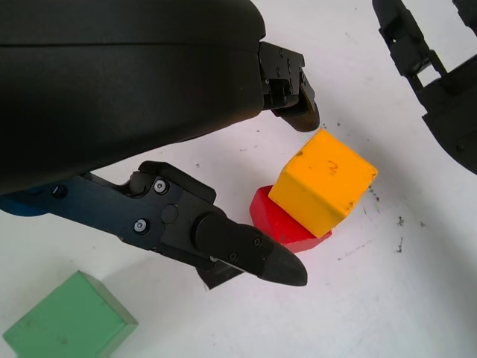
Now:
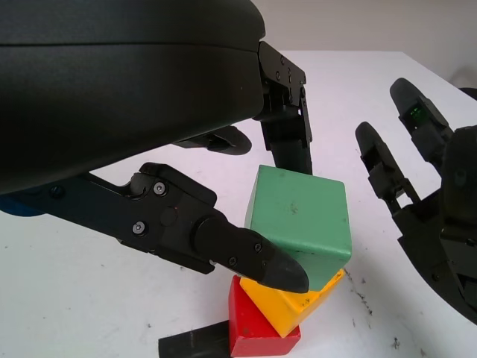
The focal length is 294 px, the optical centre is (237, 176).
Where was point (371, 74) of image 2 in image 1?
out of view
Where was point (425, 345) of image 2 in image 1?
[424, 218]
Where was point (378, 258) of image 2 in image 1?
[382, 147]
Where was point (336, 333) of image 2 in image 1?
[351, 222]
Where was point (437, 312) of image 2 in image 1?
[434, 188]
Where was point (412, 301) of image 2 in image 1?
[413, 182]
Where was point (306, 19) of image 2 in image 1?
out of view
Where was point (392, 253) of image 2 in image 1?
[394, 140]
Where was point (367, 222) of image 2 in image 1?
[369, 112]
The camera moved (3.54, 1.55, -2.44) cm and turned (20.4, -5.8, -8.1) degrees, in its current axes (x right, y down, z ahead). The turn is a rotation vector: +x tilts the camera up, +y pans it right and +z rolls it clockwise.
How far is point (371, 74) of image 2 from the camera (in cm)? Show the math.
Same point in image 1: out of view, so can't triangulate
Depth by eye ~ 64.5 cm
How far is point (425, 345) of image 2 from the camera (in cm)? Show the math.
Same point in image 1: (424, 218)
Lens distortion: small
Corrected for the turn = (424, 218) rotated by (-20.4, 5.8, 8.1) degrees = (485, 381)
Parallax in x = 485 - 425 = 60 px
Pixels from centre = 485 - 237 = 248 px
Depth = (focal length * move right - pixels from centre * move ahead) / parallax = (294 * 3.54 - 248 * (-2.44)) / 60 = (1040.76 - (-605.12)) / 60 = 1645.88 / 60 = 27.4 cm
